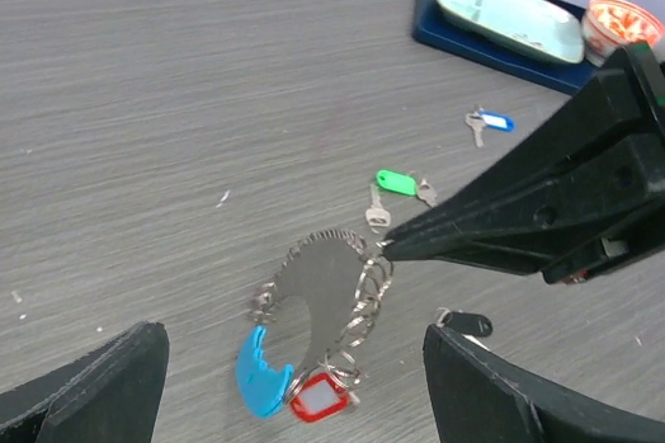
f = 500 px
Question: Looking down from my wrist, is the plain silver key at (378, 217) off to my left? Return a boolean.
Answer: False

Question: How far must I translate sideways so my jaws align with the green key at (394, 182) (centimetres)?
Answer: 9.5 centimetres to the right

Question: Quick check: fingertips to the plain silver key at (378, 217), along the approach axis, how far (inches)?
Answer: Around 10.4 inches

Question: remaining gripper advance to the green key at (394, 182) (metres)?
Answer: Around 0.308 metres

